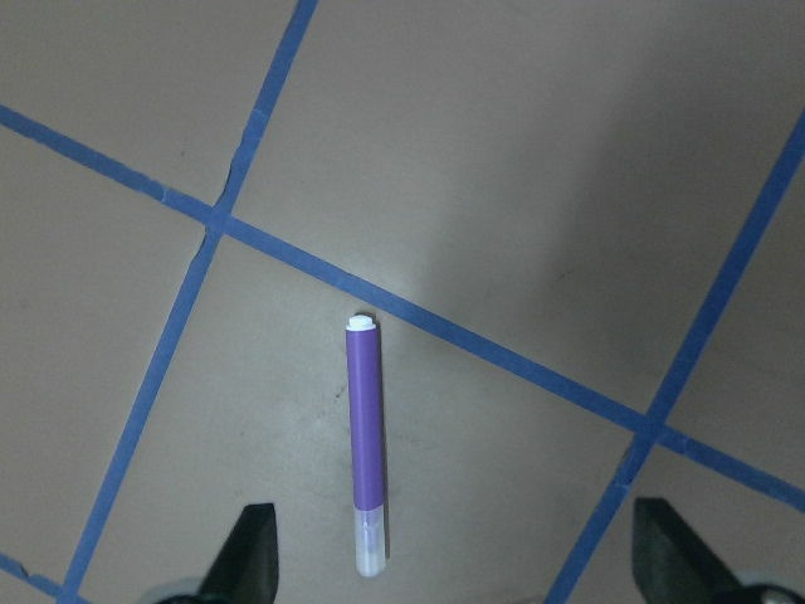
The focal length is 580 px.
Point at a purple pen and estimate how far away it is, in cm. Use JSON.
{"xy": [361, 330], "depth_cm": 28.8}
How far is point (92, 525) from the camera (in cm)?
33.1
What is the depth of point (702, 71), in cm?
26.8
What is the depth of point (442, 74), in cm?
28.2
